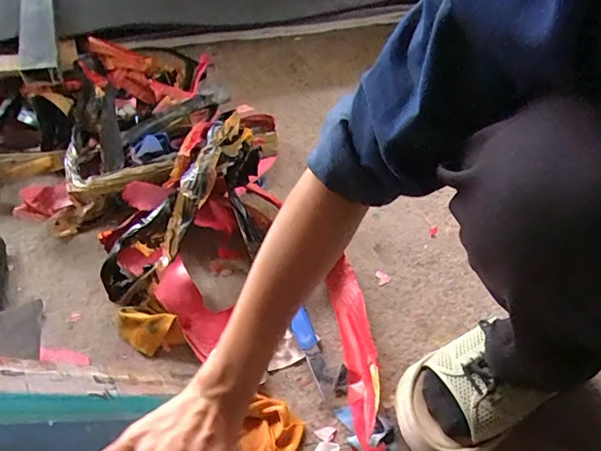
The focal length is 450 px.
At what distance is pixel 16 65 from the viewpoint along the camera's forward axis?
71.8cm

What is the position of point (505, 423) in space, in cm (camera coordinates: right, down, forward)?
(19.7, 19.0, 43.1)

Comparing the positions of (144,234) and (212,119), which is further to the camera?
(212,119)

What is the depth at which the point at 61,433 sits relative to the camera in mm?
311

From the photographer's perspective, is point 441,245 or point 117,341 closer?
point 117,341

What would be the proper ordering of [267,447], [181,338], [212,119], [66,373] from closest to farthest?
[66,373] → [267,447] → [181,338] → [212,119]

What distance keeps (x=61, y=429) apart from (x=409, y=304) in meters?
0.399

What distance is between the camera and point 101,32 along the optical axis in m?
0.848

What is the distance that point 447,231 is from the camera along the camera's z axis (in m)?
0.657

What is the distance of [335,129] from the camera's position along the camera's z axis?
33.8cm

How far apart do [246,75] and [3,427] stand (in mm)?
801

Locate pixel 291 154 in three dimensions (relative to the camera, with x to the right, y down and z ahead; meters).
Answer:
(-0.016, -0.120, 0.756)

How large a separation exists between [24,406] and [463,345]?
0.395m

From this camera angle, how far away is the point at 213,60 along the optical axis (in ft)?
3.137

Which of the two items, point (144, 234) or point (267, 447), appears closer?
point (267, 447)

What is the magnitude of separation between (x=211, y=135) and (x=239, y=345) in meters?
0.345

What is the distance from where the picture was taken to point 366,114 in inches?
12.23

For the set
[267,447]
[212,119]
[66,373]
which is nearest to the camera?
[66,373]

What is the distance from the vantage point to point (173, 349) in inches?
19.61

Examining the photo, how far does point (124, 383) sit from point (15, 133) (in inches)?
22.54

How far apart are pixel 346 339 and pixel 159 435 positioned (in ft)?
0.814

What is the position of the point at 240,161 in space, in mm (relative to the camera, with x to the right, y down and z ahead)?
(-74, -79, 553)

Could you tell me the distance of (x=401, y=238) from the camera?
0.641 meters
